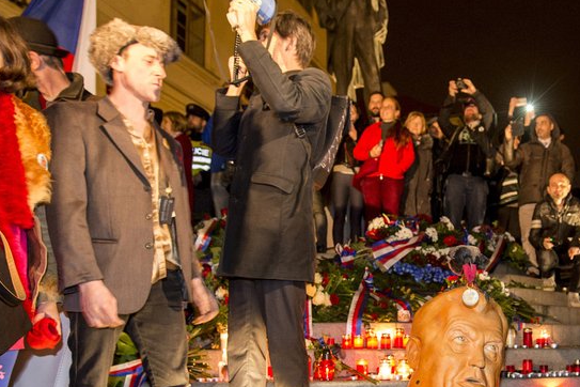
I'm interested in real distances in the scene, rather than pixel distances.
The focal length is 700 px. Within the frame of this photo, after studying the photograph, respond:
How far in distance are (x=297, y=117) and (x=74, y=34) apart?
3175 millimetres

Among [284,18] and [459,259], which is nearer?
[284,18]

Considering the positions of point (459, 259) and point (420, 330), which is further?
point (459, 259)

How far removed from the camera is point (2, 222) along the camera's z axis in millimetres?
2365

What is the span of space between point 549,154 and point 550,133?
0.39 m

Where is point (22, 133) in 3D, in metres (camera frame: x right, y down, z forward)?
(-1.04, -0.23, 2.84)

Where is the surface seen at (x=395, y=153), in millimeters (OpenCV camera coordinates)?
(1331, -499, 8771)

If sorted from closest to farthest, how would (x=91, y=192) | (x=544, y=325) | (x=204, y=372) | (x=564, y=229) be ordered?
1. (x=91, y=192)
2. (x=204, y=372)
3. (x=544, y=325)
4. (x=564, y=229)

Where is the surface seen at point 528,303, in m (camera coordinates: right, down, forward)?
(2.36, 1.08, 6.77)

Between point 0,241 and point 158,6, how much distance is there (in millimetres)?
16174

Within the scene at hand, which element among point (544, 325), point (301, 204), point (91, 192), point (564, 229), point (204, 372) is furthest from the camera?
point (564, 229)

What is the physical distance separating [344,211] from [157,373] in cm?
627

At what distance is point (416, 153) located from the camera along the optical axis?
9.27 metres

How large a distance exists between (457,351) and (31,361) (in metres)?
2.84

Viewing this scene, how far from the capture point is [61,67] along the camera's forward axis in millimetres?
3995

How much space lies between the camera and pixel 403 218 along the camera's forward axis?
805 centimetres

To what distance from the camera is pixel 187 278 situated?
10.4 ft

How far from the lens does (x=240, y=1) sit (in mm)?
3484

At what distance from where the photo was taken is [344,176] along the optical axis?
356 inches

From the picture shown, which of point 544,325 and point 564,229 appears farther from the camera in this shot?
point 564,229

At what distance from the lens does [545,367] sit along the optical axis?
524 cm

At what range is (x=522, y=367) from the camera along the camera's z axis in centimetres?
503

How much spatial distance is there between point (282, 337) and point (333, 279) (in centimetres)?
292
